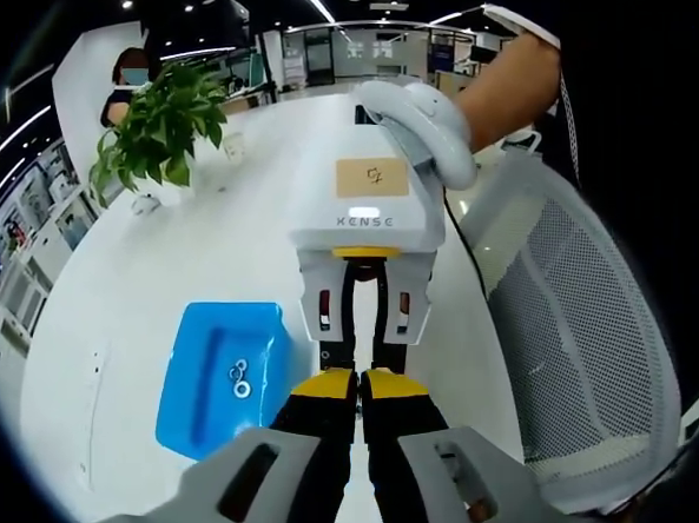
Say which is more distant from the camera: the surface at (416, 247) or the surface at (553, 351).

surface at (553, 351)

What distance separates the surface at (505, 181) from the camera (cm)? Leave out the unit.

28.7

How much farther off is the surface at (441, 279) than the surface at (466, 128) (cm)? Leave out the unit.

22.1

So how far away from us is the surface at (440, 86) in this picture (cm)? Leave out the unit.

363.3

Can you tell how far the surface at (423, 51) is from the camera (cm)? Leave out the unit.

384.8

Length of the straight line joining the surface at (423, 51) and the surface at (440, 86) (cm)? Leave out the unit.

135.7

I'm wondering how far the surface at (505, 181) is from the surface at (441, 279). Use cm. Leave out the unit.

16.9

